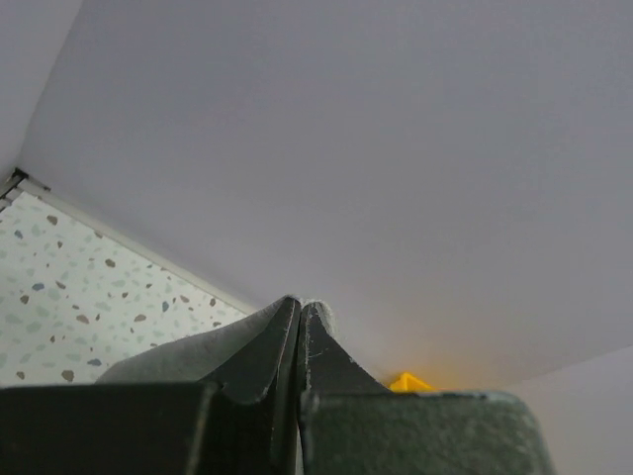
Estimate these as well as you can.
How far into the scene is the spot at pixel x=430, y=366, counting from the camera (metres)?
1.002 m.

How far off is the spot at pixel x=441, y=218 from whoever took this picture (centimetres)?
66.5 cm.

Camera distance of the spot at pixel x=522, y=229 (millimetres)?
667 mm.

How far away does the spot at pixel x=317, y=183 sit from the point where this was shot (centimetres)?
63.7 cm.

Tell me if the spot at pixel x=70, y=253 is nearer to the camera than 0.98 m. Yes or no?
Yes.

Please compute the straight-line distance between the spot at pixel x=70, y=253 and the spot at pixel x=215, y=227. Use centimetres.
24.2 cm.

